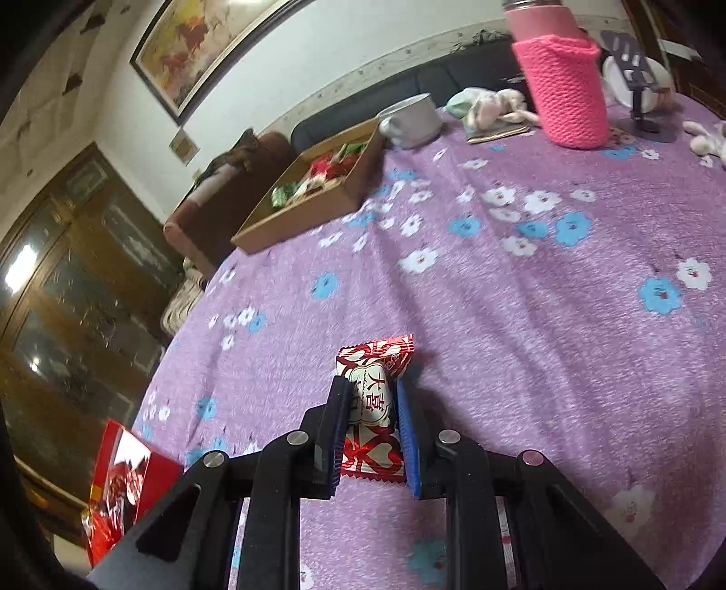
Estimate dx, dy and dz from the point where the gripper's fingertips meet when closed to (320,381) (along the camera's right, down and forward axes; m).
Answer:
(-0.032, 0.005, 0.037)

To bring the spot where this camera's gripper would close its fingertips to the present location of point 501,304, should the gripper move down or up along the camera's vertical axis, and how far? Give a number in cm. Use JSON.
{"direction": "up", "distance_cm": 4.1}

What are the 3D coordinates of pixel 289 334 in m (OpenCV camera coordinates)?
(-0.063, 0.017, 0.213)

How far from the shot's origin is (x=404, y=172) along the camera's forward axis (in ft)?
0.945

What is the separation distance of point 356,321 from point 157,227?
347.3 cm

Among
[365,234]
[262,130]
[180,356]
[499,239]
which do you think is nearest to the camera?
[499,239]

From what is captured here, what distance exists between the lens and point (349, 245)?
0.802 feet

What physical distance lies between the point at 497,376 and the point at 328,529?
0.353 feet

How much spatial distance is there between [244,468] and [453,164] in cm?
28.9

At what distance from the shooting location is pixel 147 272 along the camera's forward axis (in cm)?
233.1

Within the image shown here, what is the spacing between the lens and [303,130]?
1310 millimetres

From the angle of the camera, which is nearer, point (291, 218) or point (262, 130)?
point (291, 218)

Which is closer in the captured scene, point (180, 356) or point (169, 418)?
point (169, 418)

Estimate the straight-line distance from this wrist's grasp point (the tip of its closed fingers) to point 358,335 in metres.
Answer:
0.050

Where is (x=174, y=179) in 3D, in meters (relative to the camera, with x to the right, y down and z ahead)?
(-1.917, -1.308, 2.007)

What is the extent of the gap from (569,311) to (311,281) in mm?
198

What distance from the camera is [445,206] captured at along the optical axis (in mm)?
205

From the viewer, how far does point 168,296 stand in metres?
2.563

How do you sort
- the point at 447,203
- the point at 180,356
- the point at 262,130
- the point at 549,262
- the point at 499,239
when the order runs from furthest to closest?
the point at 262,130 > the point at 180,356 > the point at 447,203 > the point at 499,239 > the point at 549,262

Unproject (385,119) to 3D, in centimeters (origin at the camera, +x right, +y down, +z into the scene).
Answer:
(2.0, -25.7, 30.6)

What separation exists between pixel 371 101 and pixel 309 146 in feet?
1.424

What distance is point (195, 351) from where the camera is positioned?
0.278 m

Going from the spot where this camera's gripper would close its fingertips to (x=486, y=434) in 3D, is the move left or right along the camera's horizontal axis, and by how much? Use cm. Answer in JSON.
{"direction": "right", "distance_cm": 4.7}

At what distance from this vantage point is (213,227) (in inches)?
44.95

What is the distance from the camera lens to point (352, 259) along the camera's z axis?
0.227 metres

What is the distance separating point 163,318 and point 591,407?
2945mm

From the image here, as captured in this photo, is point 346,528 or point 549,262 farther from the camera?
point 549,262
